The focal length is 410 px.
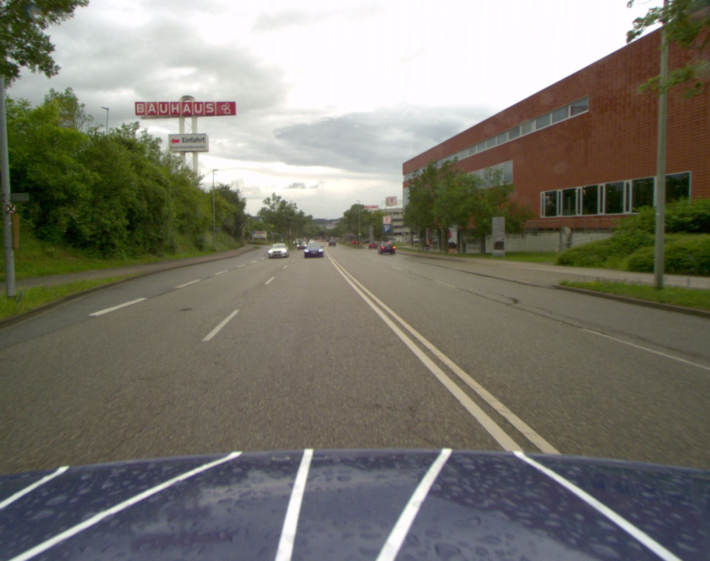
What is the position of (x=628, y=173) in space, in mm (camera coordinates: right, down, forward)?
(20208, -8108, 32660)

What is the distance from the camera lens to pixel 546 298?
12883mm

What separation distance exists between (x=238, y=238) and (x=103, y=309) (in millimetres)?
67755

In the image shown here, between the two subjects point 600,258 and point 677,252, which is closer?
point 677,252

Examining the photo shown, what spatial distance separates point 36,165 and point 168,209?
1228cm

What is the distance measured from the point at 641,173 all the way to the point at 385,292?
91.7 feet

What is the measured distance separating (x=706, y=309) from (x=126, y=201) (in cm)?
2758

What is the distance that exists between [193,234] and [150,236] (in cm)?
1518

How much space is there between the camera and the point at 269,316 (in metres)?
9.27

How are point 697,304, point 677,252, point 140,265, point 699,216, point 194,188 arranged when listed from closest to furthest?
point 697,304 < point 677,252 < point 699,216 < point 140,265 < point 194,188

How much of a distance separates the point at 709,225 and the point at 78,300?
2807cm

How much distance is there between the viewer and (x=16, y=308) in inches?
319

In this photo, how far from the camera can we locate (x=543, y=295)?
44.9ft

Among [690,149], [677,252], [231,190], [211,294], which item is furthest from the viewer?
[231,190]

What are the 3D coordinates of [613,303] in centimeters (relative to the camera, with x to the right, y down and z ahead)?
(676, 55, 1186)

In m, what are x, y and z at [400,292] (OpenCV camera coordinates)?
(1.37, 0.34, 13.59)

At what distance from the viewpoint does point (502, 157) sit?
161 ft

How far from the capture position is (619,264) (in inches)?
783

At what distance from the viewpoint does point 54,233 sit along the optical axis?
2005 centimetres

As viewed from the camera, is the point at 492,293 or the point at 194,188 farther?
the point at 194,188

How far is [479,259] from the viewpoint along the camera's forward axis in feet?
111

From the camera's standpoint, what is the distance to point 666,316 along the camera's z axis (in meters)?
10.2

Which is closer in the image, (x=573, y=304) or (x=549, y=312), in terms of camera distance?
(x=549, y=312)
